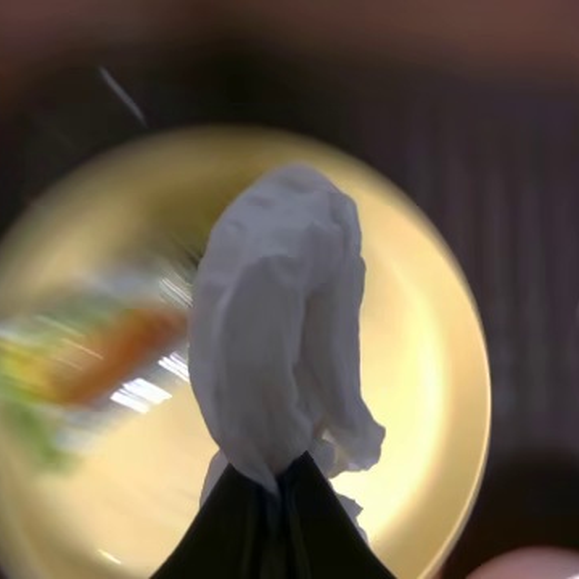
Operator: Taking x to grow rightward, would the offset dx = x_object - x_centre for the green-yellow-orange wrapper at pixel (78, 357) be positive or negative?
Robot: Negative
Operator: In image coordinates where x increases rightward, what sign, negative or positive, does the horizontal displacement from the crumpled white tissue at pixel (287, 306) to the green-yellow-orange wrapper at pixel (78, 357) have?
Robot: Negative
Operator: If the left and right halves of the photo were swapped, would the part of the round yellow plate at pixel (423, 322) end up in the left half?
Robot: Yes
Operator: Would it be a mistake to say the green-yellow-orange wrapper at pixel (78, 357) is farther from the camera than the crumpled white tissue at pixel (287, 306)?
Robot: No
Operator: In the picture, is moving to the round yellow plate at pixel (423, 322) from the centre a move towards or away from the right edge?
Robot: Towards
